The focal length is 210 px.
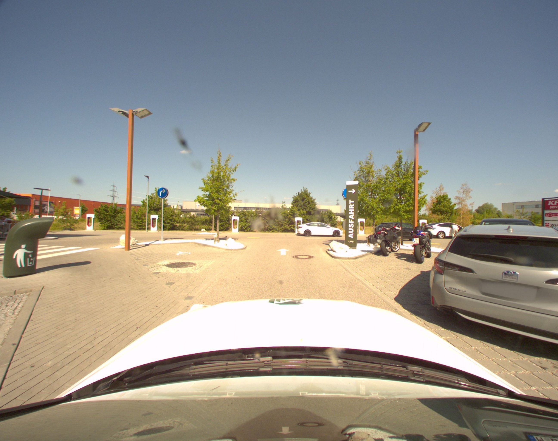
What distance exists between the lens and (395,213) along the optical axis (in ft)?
36.4

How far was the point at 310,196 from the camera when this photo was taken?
2845cm

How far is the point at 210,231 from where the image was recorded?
2391 centimetres

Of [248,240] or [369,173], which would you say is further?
[248,240]

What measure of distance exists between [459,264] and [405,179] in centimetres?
958

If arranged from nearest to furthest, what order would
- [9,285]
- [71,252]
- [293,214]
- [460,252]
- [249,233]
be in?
[460,252]
[9,285]
[71,252]
[249,233]
[293,214]

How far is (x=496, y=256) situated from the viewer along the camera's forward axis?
8.40 ft

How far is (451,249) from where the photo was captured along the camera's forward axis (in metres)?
3.01

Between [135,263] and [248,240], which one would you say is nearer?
[135,263]

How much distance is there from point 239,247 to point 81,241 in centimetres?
963

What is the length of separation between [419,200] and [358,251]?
4843 millimetres

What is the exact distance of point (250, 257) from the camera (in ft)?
25.9

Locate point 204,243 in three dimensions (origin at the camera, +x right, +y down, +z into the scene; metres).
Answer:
(-4.37, 1.31, 11.63)

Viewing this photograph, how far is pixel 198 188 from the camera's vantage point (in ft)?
37.0

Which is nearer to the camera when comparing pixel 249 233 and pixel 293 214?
pixel 249 233

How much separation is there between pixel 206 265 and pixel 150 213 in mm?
23622

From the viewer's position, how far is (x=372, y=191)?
34.5 ft

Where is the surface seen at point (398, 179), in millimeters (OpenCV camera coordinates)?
(6044, -2035, 10914)

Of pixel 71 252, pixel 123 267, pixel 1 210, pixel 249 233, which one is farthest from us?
pixel 1 210

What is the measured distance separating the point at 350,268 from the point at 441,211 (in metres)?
31.9

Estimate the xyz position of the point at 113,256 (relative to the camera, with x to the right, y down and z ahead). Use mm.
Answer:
(-6048, 1332, 7455)

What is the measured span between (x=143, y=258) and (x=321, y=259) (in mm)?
6333

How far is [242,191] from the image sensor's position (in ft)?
38.0
